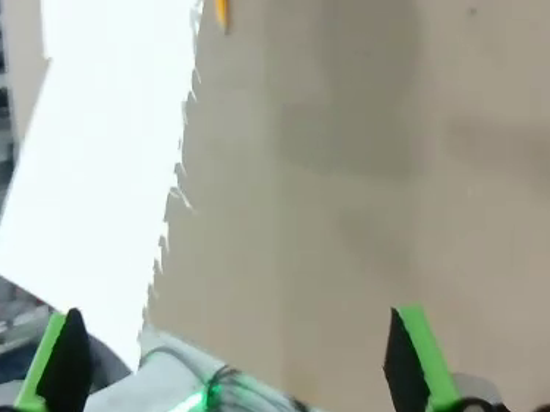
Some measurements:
Relative to the camera, the spot at pixel [150, 157] sits at a depth of 0.227m.
Of the spot at pixel [132, 122] and the spot at pixel [486, 134], the camera is closer to the spot at pixel [132, 122].
As for the spot at pixel [6, 56] and the spot at pixel [443, 342], the farther away is the spot at pixel [6, 56].
